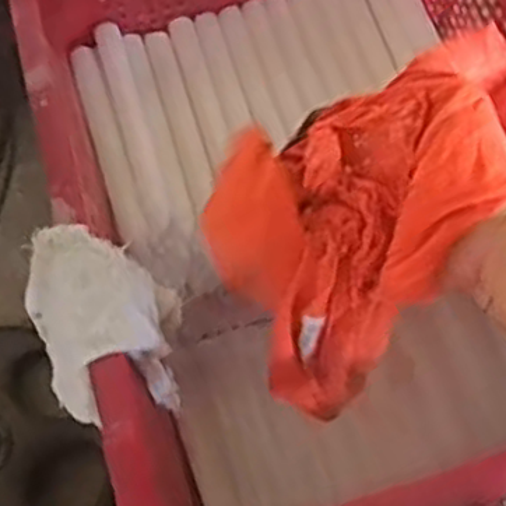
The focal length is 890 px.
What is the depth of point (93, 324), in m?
0.518
